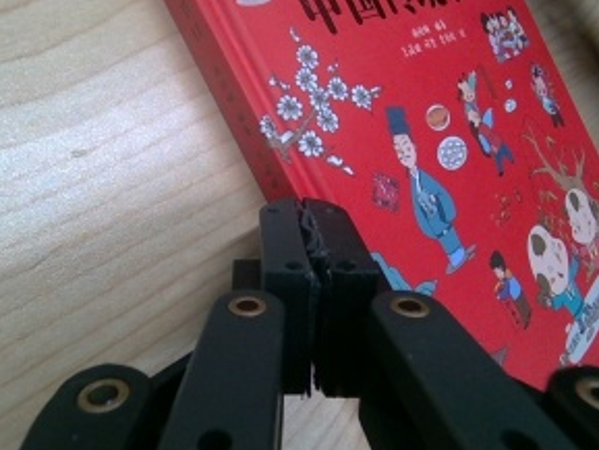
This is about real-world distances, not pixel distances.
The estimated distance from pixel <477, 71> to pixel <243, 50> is 11 cm.
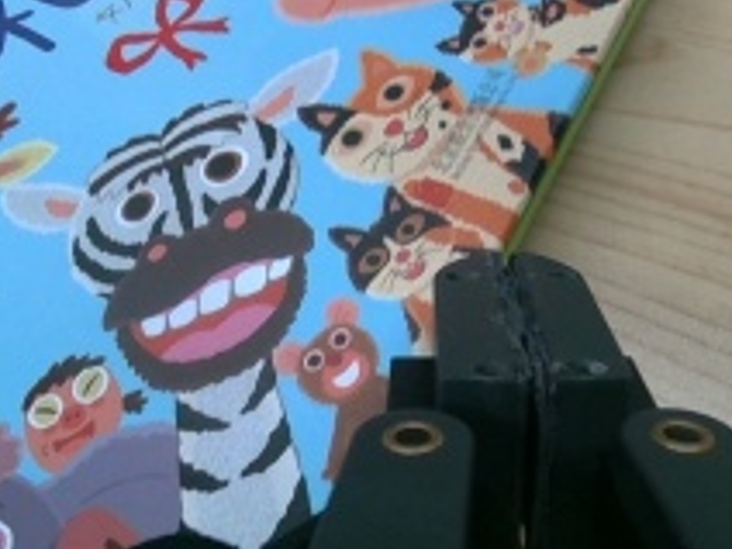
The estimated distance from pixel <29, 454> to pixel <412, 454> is 6 cm.
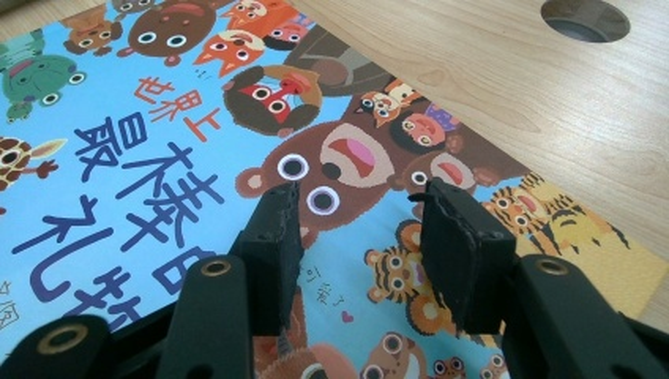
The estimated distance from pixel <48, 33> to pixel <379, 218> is 19 cm.
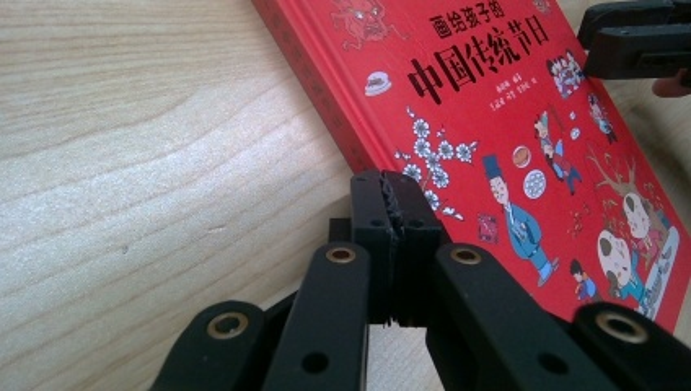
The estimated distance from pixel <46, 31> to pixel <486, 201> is 13 cm.
